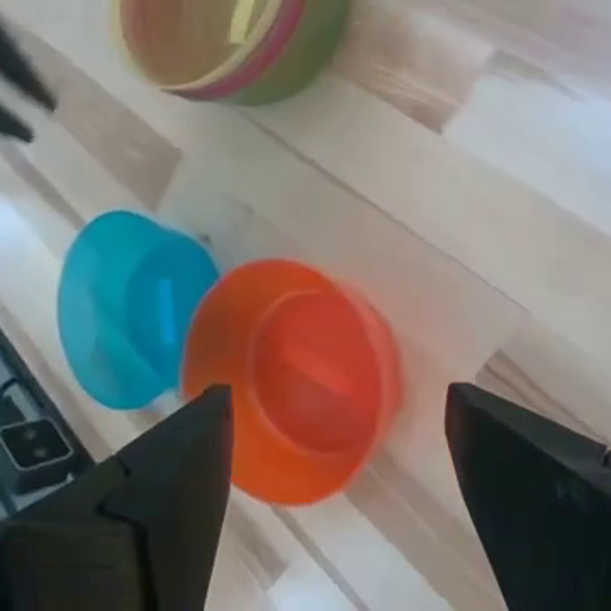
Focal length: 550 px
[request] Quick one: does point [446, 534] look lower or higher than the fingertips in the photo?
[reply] lower
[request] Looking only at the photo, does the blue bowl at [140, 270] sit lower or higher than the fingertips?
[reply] higher
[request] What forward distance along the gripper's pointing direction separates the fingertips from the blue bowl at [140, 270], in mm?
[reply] 267 mm
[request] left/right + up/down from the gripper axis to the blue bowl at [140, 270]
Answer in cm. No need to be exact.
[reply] left: 11 cm, then down: 5 cm
